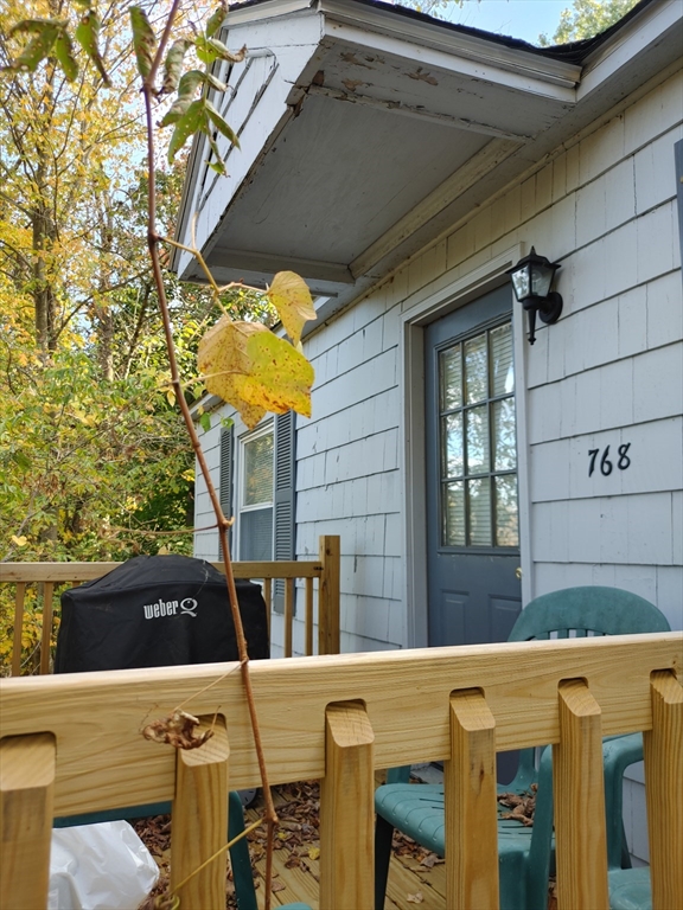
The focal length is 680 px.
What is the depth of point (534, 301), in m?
2.329
